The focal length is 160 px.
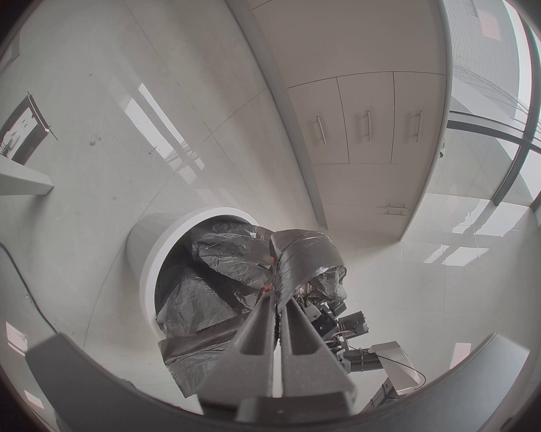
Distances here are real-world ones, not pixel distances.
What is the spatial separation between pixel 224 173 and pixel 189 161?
13.4cm

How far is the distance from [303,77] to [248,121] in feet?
0.979

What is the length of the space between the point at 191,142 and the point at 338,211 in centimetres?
110.3

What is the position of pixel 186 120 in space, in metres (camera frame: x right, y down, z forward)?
(-0.235, -0.261, 0.363)

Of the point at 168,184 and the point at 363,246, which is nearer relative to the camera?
the point at 168,184

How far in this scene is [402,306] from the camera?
834 millimetres

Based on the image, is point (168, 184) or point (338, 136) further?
point (338, 136)

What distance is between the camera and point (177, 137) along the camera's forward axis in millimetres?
354

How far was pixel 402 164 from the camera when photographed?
2.056 feet

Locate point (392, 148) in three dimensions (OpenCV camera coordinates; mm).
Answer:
(578, -320, 592)

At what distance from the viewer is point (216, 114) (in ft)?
1.451

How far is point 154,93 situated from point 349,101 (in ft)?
2.246

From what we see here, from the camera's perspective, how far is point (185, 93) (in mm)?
338

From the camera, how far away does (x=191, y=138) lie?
0.389 metres

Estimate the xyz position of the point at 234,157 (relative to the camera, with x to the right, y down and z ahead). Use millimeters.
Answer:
(-130, -212, 539)

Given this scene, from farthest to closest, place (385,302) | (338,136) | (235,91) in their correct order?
1. (385,302)
2. (338,136)
3. (235,91)

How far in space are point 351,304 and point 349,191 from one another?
2.776 ft

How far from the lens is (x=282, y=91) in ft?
2.046

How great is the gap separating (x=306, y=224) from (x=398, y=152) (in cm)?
82.5

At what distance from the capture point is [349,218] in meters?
1.195

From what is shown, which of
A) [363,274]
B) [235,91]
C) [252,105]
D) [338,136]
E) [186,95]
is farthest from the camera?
[363,274]

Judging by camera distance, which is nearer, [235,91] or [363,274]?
[235,91]

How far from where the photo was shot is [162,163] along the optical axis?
332 mm
